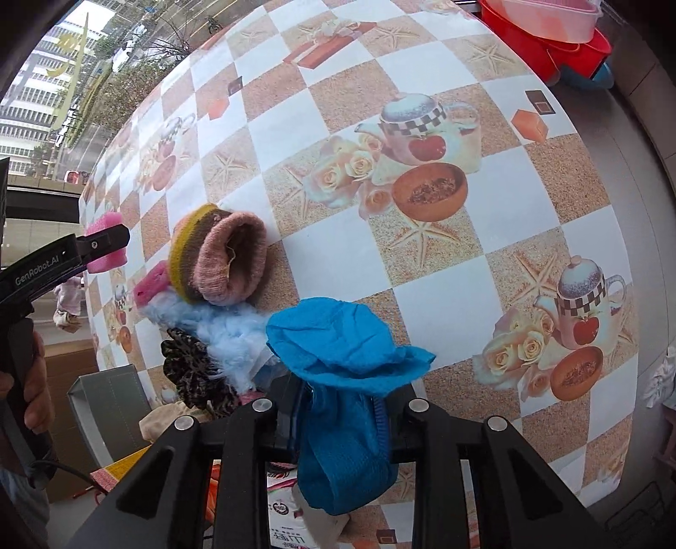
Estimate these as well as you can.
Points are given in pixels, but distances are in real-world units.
### Pixel 282,342 is how far from pixel 171,125?
347mm

### nearer the camera? pixel 450,405 or pixel 319,467
pixel 319,467

### camera to pixel 459,331 distance pls
158mm

### the depth at pixel 282,342?
96mm

